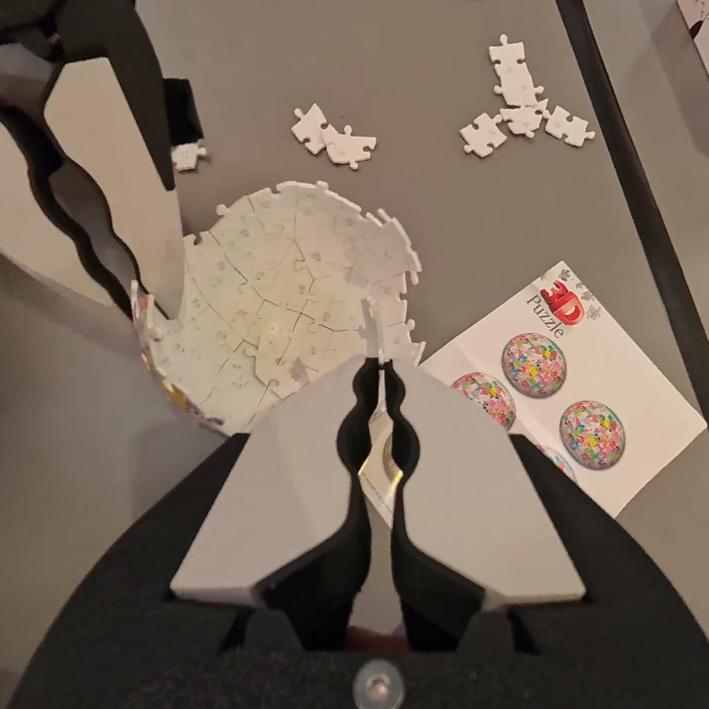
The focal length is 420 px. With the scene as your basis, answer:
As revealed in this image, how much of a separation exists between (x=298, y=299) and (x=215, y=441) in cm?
10.0

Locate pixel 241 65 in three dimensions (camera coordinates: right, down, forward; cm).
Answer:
(-8.1, -21.0, 34.4)

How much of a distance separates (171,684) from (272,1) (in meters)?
0.445

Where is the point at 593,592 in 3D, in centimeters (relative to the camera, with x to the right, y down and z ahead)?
(3.6, 3.6, 5.8)

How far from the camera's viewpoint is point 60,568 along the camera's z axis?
232 mm

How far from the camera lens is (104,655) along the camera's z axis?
0.177 feet

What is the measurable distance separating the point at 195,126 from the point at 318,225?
0.213ft

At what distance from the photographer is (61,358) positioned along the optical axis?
27.1 centimetres

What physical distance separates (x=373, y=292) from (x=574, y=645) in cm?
19.3

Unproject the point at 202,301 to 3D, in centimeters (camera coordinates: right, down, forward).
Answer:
(-7.4, -2.4, 21.8)

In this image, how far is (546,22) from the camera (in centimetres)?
36.8

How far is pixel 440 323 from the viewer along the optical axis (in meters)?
0.283

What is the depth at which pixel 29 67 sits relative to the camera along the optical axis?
163 mm

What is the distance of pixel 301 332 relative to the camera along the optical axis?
0.789 feet

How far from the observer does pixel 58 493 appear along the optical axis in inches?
9.66

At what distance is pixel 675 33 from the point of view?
1.212 ft
